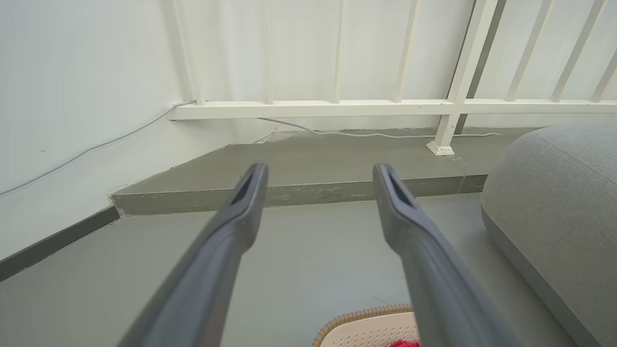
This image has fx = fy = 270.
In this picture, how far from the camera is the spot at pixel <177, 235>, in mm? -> Its depth is about 685 mm.
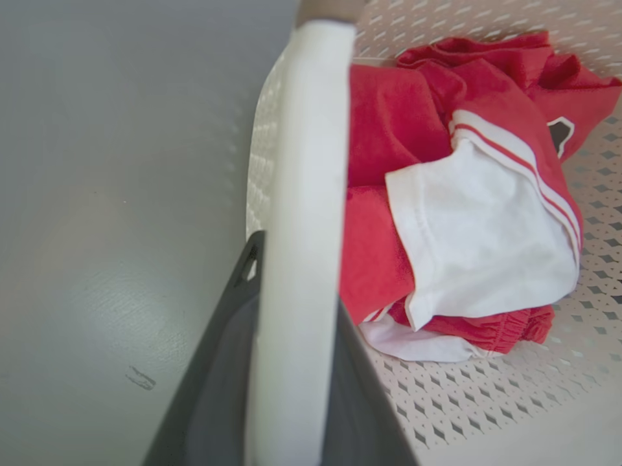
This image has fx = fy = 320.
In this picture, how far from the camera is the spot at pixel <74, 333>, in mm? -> Its depth is about 177 mm.
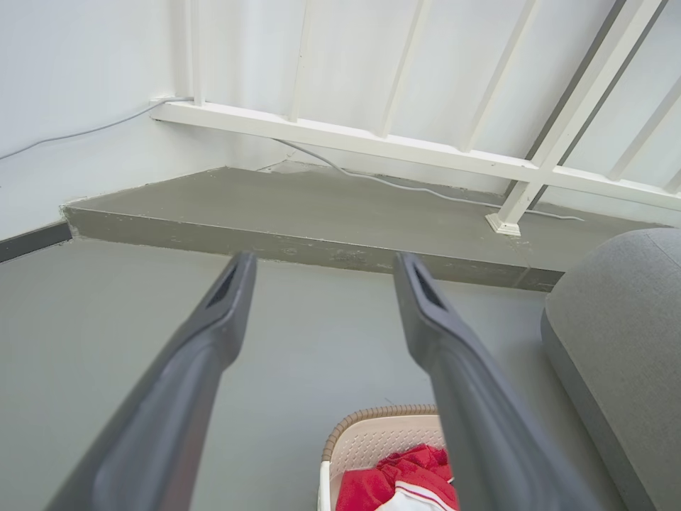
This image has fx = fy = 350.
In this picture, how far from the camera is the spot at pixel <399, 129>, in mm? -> Its depth is about 801 mm.
